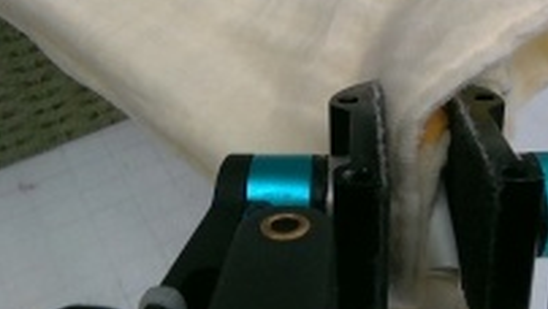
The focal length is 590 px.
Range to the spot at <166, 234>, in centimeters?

32.3

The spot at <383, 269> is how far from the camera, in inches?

3.1

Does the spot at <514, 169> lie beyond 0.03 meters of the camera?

yes

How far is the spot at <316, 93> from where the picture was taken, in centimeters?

11.9

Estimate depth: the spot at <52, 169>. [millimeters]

361

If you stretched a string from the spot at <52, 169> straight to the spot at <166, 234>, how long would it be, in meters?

0.088

